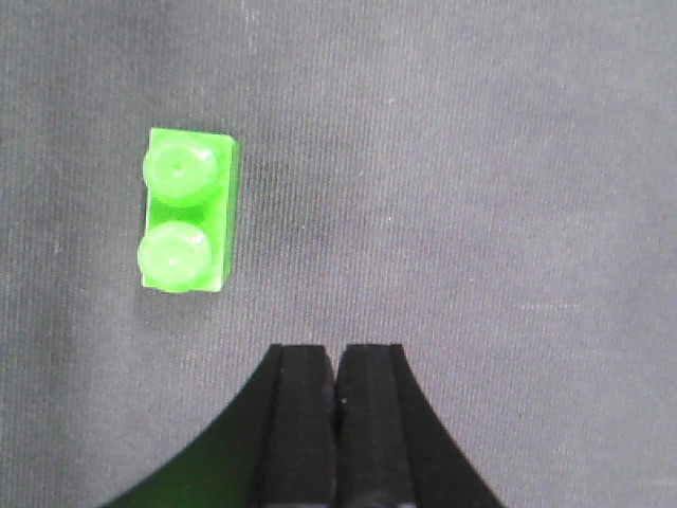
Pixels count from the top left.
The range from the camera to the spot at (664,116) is 10 in.
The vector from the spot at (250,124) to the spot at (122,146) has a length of 2 in.
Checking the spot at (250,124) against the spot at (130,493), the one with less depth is the spot at (130,493).
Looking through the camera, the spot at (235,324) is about 10 in away.
